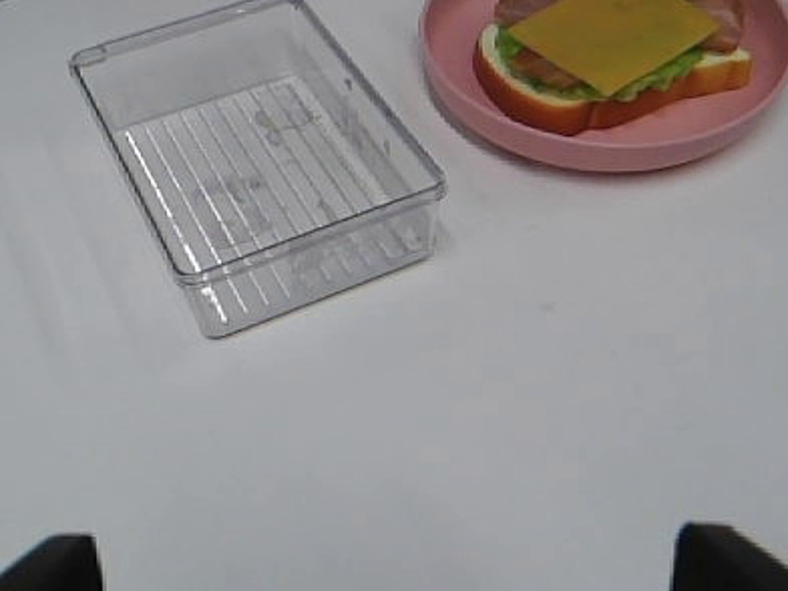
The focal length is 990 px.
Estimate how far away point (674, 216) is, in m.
0.509
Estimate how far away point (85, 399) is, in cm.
44.7
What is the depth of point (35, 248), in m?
0.510
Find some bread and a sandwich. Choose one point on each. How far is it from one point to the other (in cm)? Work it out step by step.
Bread: at (531, 105), depth ≈ 54.0 cm
Sandwich: at (589, 49), depth ≈ 54.7 cm
Offset in the image plane ≈ 4.6 cm
Depth offset = 54.7 - 54.0 = 0.7 cm
Straight-line distance = √(offset in the image plane² + depth offset²) = √(4.6² + 0.7²) = 4.7 cm
